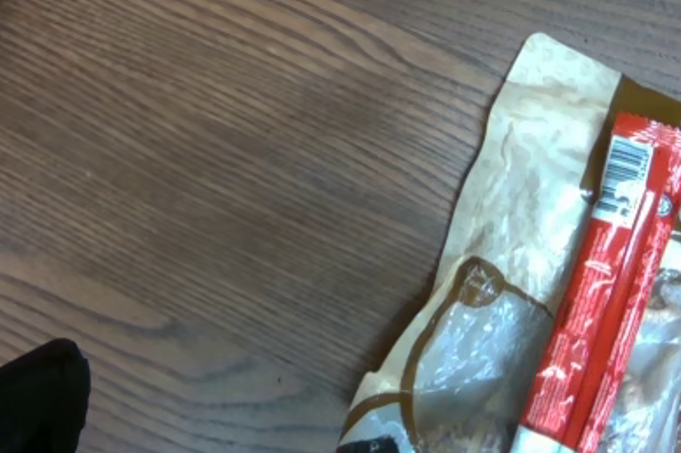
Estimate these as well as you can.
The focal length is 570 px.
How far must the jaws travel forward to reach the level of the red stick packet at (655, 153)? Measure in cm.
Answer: 12.5
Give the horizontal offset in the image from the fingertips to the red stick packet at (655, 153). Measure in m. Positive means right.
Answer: +0.104
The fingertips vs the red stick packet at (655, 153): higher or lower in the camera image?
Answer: lower
